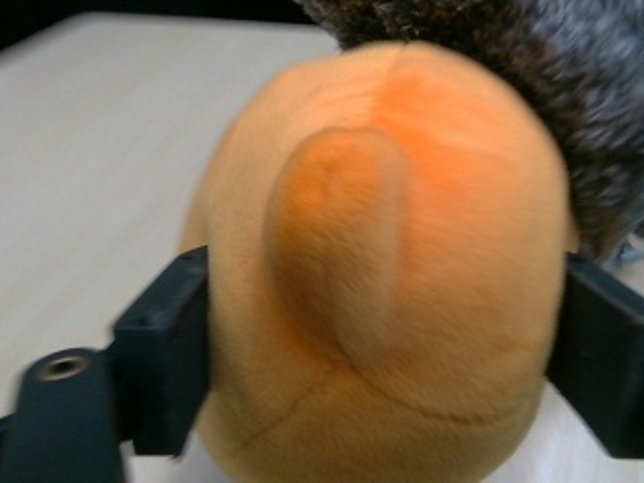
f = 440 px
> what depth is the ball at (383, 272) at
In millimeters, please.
65 millimeters
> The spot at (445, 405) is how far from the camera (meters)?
0.069 meters
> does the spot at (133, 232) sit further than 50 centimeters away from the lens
no
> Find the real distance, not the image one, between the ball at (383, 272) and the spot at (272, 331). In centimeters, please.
2.2 centimeters
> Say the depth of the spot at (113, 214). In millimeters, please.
264 millimeters
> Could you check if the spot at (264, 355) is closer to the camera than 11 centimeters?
yes
